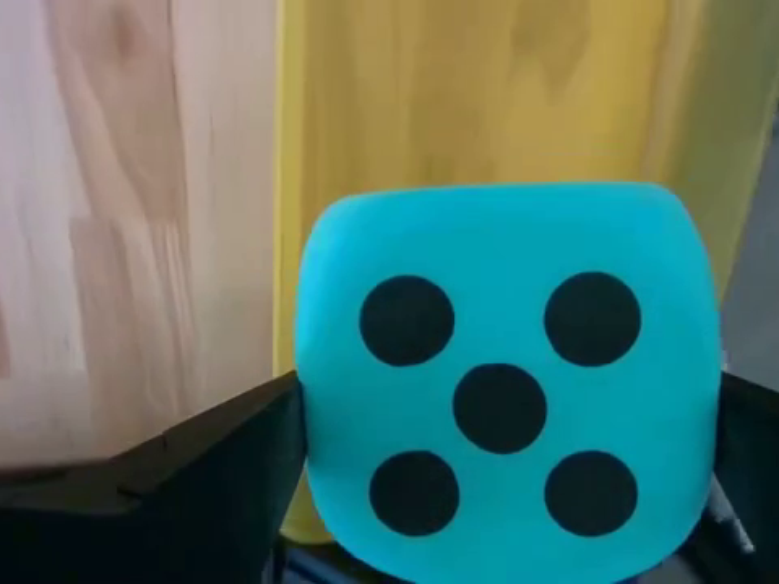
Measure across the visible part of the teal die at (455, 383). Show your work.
True size ≈ 7.5 cm
Edges: (302, 383), (718, 383)
Size in the image = 718 - 302 = 416 px
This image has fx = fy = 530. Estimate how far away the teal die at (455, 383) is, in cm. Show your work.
Distance = focal length × true size / size in the image = 530 × 7.5 / 416 = 9.6 cm
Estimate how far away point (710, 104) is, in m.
0.233
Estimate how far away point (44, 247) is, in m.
0.207
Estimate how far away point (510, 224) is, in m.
0.091
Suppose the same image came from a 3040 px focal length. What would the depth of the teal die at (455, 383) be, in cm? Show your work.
Distance = focal length × true size / size in the image = 3040 × 7.5 / 416 = 54.8 cm
